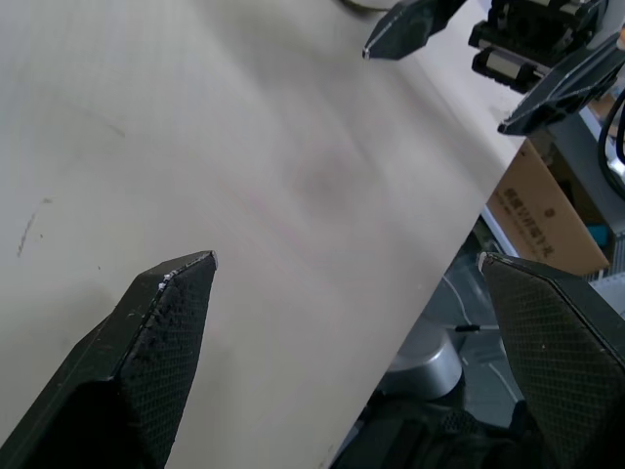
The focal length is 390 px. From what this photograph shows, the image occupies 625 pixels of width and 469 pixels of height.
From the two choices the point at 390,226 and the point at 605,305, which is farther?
the point at 390,226

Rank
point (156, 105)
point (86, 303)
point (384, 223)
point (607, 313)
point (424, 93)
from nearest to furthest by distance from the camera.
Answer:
point (607, 313) < point (86, 303) < point (156, 105) < point (384, 223) < point (424, 93)

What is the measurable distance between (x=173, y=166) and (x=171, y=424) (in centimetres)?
9.9

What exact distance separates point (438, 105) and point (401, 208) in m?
0.161

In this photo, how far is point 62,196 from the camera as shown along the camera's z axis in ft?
0.383

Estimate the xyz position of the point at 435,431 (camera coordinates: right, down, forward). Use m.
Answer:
(0.089, 0.148, 0.282)

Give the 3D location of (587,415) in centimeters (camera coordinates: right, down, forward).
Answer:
(4.4, 3.0, 6.2)

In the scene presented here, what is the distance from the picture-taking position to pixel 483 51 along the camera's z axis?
0.209 m

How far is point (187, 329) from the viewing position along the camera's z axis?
0.263 ft

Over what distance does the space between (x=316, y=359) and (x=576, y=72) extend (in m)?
0.156

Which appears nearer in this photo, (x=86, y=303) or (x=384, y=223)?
(x=86, y=303)

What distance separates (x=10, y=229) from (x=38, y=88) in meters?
0.052

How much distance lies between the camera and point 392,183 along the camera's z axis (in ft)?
0.787

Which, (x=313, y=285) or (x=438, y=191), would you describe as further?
(x=438, y=191)

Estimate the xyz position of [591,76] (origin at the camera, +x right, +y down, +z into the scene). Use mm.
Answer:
(115, -64, 158)

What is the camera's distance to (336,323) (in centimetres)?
16.4

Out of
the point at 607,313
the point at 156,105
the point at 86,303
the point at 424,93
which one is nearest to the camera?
the point at 607,313

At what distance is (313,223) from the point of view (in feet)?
0.593

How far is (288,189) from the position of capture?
7.05 inches

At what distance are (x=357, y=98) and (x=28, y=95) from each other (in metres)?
0.186

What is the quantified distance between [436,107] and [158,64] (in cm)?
25.1

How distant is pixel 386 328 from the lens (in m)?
0.183

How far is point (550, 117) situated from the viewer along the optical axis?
6.09 inches
